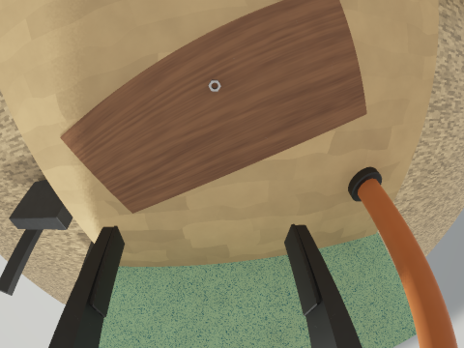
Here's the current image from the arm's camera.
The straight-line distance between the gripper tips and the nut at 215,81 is 25.7 cm.
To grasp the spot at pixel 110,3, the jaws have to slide left.
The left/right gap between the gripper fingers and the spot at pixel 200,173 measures 0.3 cm left.
